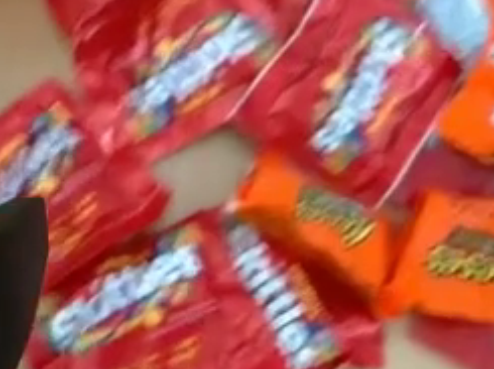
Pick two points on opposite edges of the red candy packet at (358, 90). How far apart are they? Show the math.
Actual span ≈ 6.8 cm
Opposite edges: (285, 45), (427, 133)
Span in the image = √((427 - 285)² + (133 - 45)²) = 167 px
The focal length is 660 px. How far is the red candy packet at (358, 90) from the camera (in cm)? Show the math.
Depth = focal length × actual span / span in the image = 660 × 6.8 / 167 = 26.9 cm
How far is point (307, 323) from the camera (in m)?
0.23
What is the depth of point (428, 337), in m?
0.25
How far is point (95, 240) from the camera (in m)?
0.23
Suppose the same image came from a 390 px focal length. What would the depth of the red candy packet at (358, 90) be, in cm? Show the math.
Depth = focal length × actual span / span in the image = 390 × 6.8 / 167 = 15.9 cm
